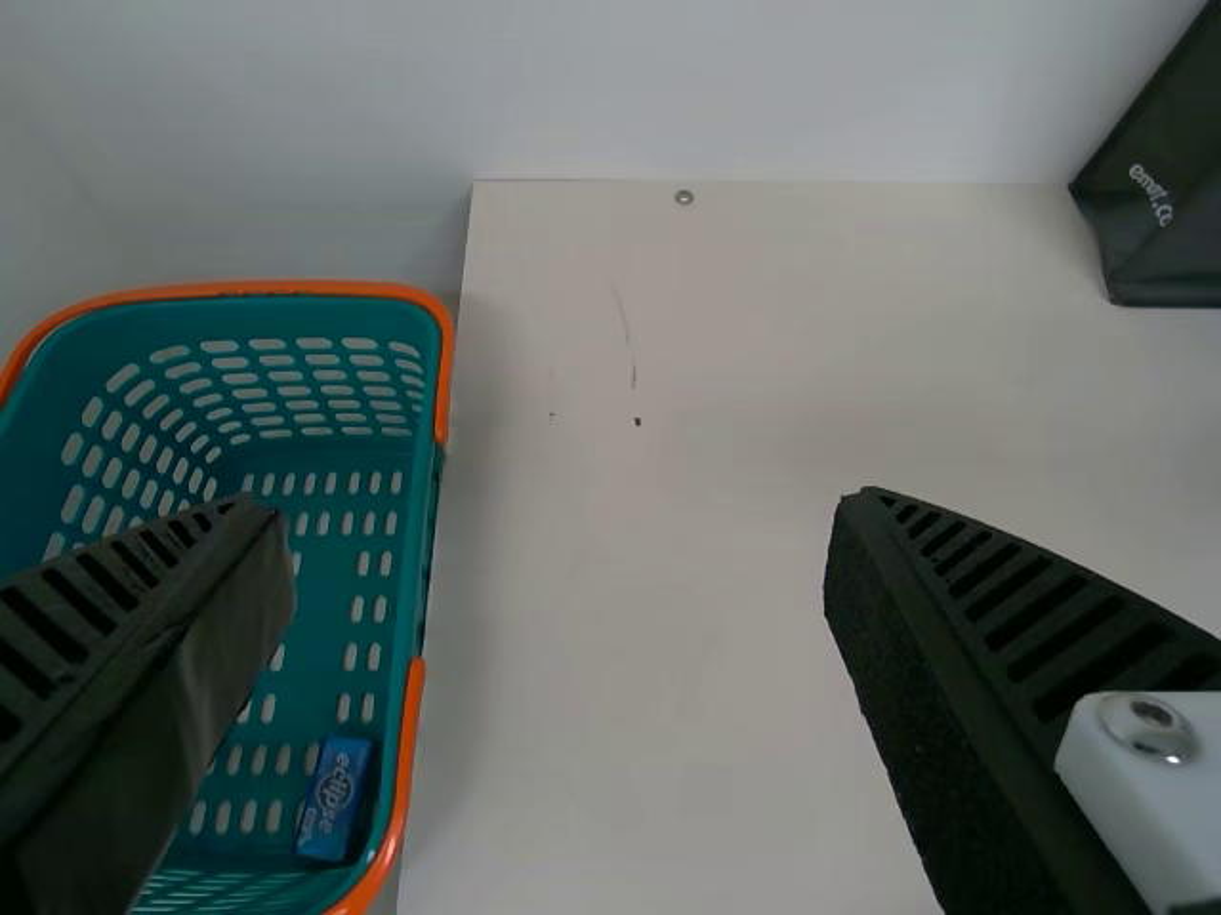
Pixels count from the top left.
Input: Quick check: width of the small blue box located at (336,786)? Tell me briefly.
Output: Somewhere near 4 cm.
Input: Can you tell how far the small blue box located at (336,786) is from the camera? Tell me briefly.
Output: Maybe 50 cm.
